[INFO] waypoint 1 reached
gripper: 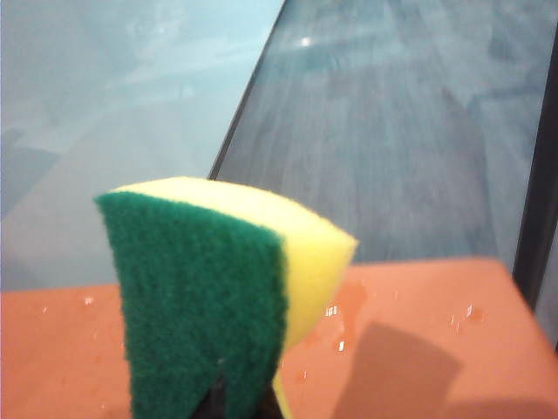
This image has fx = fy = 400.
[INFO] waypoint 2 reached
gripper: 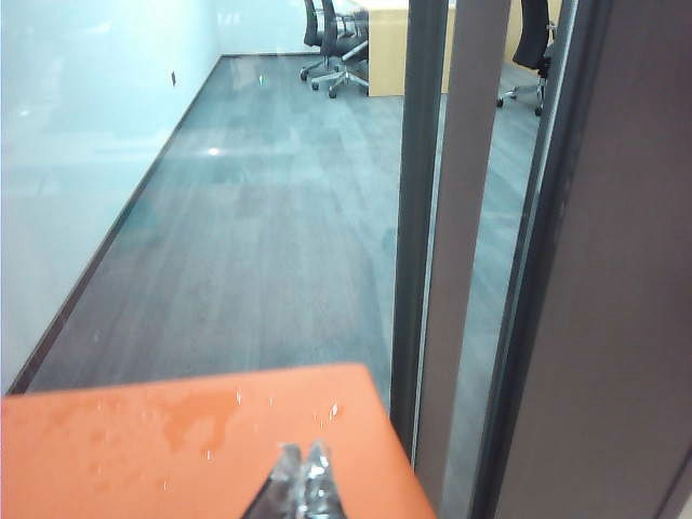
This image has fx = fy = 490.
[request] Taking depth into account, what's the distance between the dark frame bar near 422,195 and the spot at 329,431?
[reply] 24.4 cm
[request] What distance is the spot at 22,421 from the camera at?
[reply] 44.5 cm
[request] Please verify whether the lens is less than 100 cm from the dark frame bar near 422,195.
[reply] yes
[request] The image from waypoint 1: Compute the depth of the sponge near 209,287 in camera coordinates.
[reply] 9.0 cm
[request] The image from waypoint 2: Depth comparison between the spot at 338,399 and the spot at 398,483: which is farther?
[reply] the spot at 338,399
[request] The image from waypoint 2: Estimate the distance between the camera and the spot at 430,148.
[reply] 47.4 cm
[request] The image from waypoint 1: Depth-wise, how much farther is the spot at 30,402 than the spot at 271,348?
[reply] 29.0 cm
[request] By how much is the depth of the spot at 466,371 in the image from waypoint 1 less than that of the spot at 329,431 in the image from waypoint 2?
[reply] 13.4 cm
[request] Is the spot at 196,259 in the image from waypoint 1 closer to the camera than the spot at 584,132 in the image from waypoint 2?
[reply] yes
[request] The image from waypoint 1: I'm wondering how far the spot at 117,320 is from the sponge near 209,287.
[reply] 38.9 cm
